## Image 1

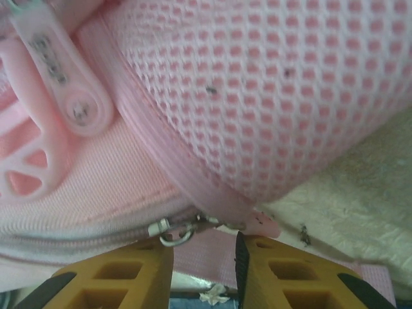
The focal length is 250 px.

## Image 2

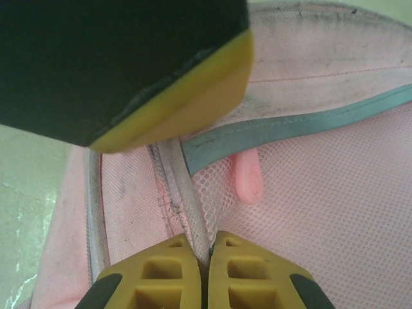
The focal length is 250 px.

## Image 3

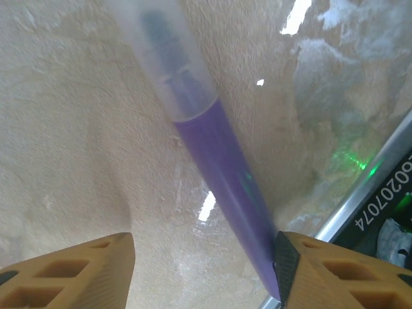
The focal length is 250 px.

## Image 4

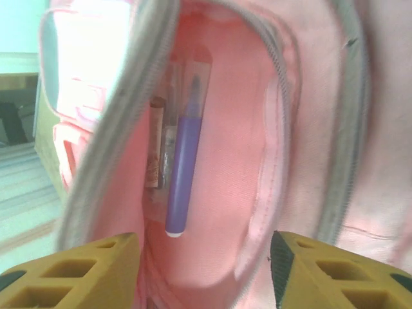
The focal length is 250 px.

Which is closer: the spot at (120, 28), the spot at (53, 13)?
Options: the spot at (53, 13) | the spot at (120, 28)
the spot at (120, 28)
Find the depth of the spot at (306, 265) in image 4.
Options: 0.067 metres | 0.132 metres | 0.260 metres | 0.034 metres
0.067 metres
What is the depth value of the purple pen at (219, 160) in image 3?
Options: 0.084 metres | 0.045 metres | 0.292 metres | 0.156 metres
0.084 metres
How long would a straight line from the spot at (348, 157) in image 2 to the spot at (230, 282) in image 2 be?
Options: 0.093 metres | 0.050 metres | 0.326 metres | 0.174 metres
0.093 metres
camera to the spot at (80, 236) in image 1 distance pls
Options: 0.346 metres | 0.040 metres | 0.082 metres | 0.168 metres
0.082 metres
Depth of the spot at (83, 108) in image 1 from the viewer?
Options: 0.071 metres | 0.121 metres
0.071 metres
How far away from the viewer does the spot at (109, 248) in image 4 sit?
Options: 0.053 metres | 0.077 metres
0.077 metres
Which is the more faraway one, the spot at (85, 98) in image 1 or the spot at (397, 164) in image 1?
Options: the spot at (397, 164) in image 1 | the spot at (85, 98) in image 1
the spot at (397, 164) in image 1
